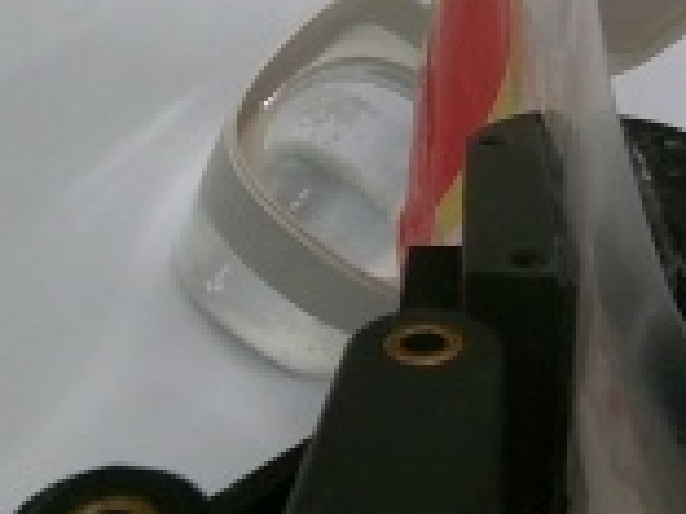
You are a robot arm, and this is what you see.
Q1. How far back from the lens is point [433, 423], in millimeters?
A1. ~67 mm

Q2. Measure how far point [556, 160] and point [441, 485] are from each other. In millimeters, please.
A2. ~48 mm

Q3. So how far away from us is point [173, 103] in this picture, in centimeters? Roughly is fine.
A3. ~33 cm

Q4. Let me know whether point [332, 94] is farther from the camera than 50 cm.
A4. no

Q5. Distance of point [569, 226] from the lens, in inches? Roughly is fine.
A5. ~4 in

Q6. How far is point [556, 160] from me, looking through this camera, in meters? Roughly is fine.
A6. ~0.10 m

